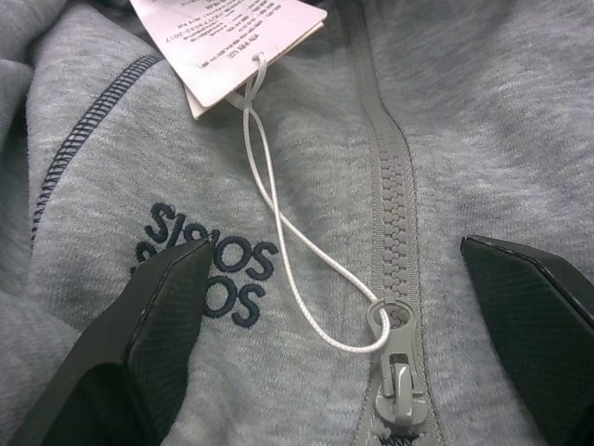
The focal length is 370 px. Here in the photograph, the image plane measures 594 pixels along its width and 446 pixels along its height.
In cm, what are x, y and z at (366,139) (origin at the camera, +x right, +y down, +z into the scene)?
(2.3, -2.8, 12.1)

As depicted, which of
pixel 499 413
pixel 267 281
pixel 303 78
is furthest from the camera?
pixel 303 78

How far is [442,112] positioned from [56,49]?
0.130 meters

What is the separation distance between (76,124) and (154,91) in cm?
2.5

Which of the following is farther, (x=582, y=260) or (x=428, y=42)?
(x=428, y=42)

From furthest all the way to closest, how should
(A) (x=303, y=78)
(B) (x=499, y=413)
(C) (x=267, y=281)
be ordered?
(A) (x=303, y=78) > (C) (x=267, y=281) > (B) (x=499, y=413)

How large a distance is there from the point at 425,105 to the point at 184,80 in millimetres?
84

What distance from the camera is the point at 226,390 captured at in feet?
0.277

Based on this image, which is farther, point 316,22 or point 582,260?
point 316,22

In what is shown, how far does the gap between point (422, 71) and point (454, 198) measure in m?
0.060

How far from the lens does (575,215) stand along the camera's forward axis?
0.095 meters

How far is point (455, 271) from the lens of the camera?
0.099m

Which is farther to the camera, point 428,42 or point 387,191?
point 428,42

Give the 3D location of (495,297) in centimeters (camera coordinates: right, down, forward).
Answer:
(4.5, 1.7, 8.3)

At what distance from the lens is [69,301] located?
8.1 cm

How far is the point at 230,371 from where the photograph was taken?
8.8cm

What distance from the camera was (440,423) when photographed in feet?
0.265

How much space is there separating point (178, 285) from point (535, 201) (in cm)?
9.6

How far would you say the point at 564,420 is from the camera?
0.215ft

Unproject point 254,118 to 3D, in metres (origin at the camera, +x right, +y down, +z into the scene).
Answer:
(-0.014, -0.035, 0.120)

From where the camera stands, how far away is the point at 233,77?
11.4 cm

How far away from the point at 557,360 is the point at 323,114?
0.095m

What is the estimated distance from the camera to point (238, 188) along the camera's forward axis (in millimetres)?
113
